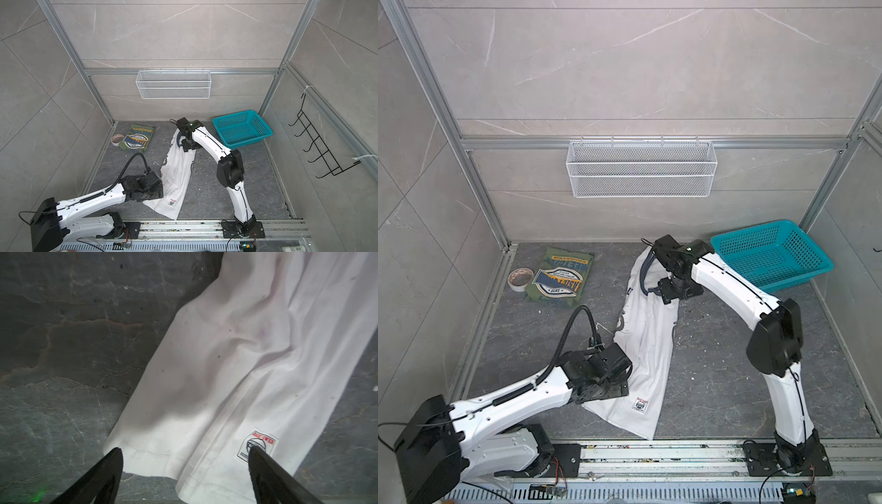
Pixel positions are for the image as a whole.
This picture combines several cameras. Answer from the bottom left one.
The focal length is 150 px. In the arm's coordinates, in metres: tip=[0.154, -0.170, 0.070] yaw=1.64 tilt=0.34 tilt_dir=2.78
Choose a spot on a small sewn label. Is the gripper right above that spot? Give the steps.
Small sewn label: at (262, 438)
Where the gripper would land: (176, 419)
Error right in the picture ≈ 0.092 m
Error up in the picture ≈ -0.023 m
Picture right, in the arm's axes = (cos(yaw), sin(yaw)) = (cos(1.64), sin(1.64)) = (-0.069, 0.998)
Picture up, in the arm's axes = (-sin(yaw), cos(yaw)) = (-0.998, -0.069)
Move = error right × picture right + error up × picture up = 0.092 × (-0.069, 0.998) + (-0.023) × (-0.998, -0.069) = (0.017, 0.093) m
New position = tip + move = (0.154, -0.170) + (0.017, 0.093) = (0.171, -0.077) m
Length of the move = √(0.017² + 0.093²) = 0.095 m
Lined up (within 0.02 m)? 0.095 ≥ 0.02, so no
